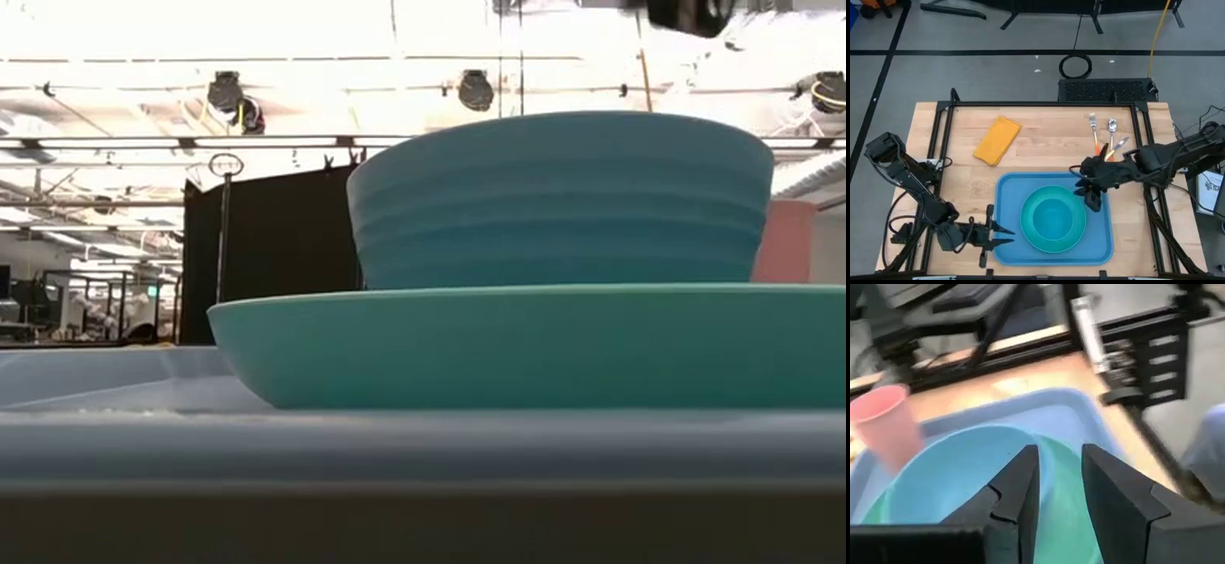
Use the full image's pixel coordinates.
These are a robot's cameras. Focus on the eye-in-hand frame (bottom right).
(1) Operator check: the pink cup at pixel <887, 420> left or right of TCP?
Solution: The answer is left.
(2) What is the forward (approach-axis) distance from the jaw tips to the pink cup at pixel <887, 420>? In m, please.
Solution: Estimated 0.260 meters.
